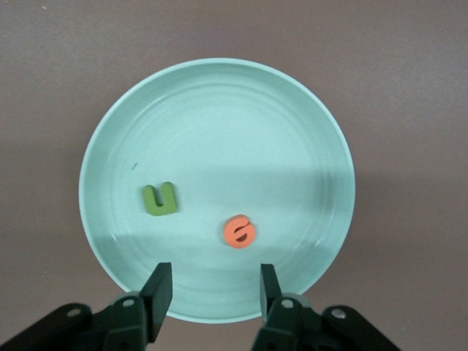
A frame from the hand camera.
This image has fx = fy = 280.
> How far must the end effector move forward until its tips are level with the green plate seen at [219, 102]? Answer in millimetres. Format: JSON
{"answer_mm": 55}
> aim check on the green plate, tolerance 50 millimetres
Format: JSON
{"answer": false}
